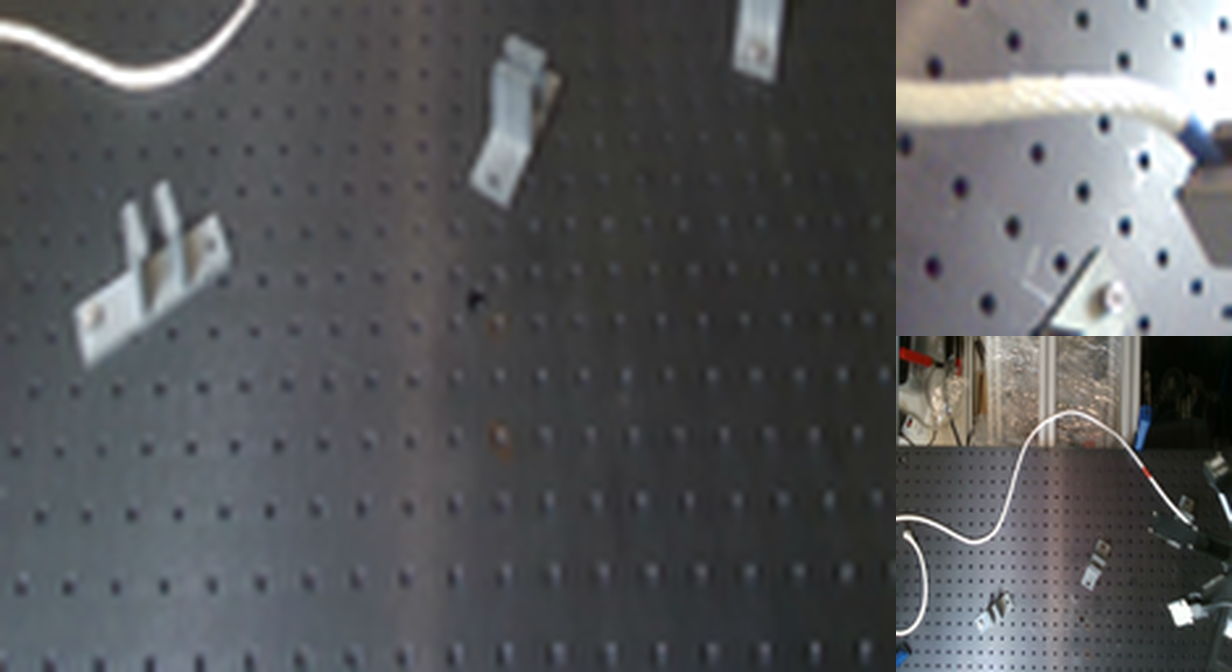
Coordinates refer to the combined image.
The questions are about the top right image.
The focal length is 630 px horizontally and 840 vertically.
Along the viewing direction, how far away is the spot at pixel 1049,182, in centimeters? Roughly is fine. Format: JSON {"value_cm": 26}
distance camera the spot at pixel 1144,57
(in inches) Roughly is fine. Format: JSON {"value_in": 11}
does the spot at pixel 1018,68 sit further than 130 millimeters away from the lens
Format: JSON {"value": true}
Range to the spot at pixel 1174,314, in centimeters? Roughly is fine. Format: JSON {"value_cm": 29}
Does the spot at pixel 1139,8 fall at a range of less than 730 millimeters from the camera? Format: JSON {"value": true}
